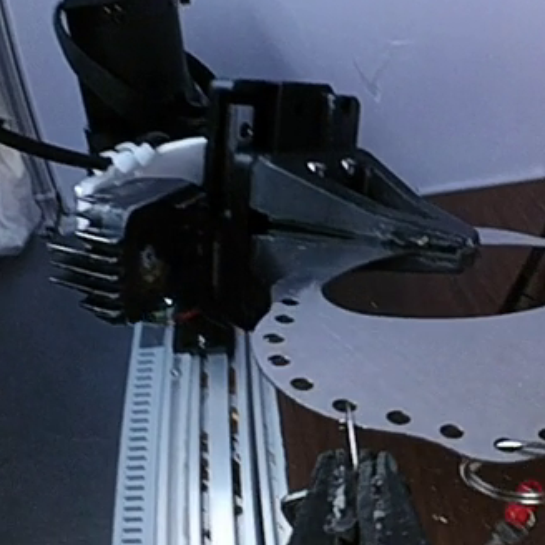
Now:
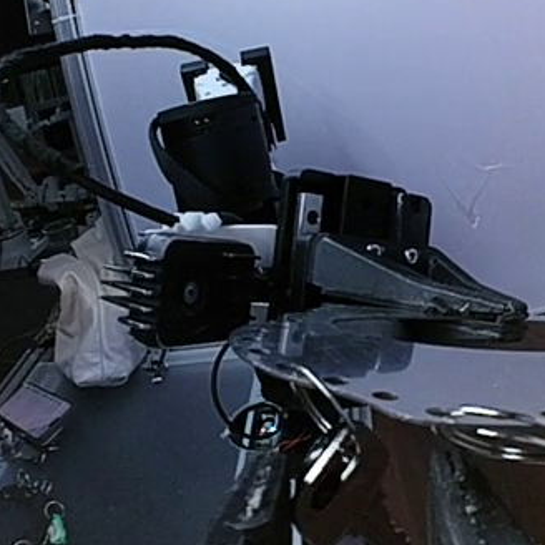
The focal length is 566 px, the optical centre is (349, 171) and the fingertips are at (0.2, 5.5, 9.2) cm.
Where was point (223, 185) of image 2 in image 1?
[135, 78]
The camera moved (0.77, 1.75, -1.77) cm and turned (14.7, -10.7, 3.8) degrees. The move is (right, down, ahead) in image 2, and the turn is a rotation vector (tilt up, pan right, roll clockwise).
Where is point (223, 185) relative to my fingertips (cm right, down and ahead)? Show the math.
In image 1: (135, 78)
Lens distortion: too large to triangulate
Estimated depth: about 28.1 cm
Right of the camera = (x - centre x) * depth / focal length = (223 - 349) * 28.1 / 566 = -6.3 cm
Down from the camera = (y - centre y) * depth / focal length = (185 - 171) * 28.1 / 566 = 0.7 cm
Offset = (right, down, depth) - fingertips = (-6.3, 0.7, 28.1) - (0.2, 5.5, 9.2) = (-6.5, -4.8, 18.9) cm
Between the fingers? no
